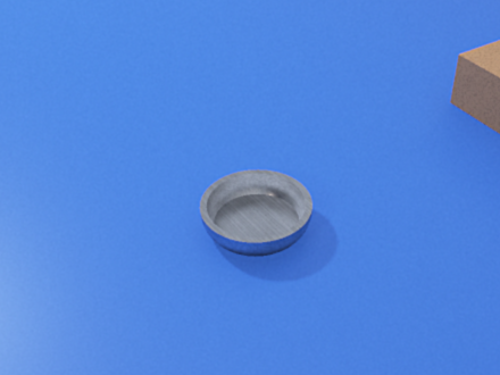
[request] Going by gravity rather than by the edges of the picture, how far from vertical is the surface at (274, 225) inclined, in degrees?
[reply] about 90°
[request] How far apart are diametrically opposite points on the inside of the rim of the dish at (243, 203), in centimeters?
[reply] about 6 cm
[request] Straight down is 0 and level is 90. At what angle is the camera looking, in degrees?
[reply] about 51°
